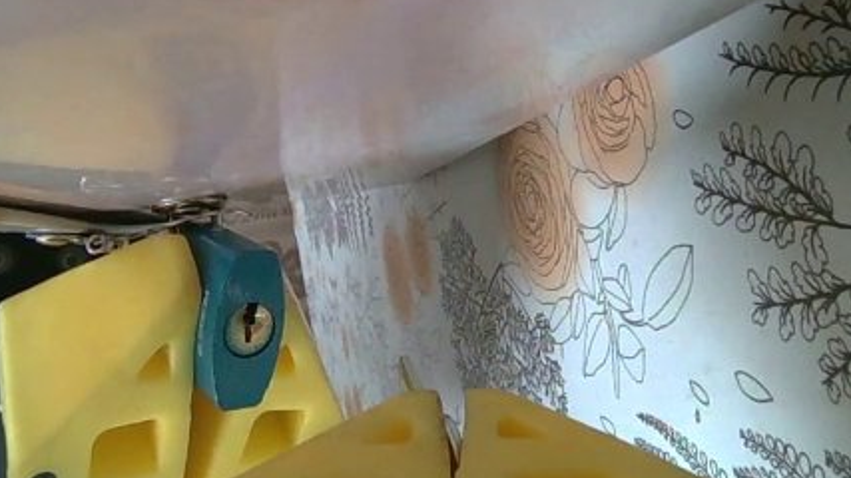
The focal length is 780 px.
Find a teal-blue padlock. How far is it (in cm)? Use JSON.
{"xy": [244, 293], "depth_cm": 12.0}
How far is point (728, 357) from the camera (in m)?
0.106
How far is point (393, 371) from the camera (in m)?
0.328
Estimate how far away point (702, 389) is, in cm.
11.2
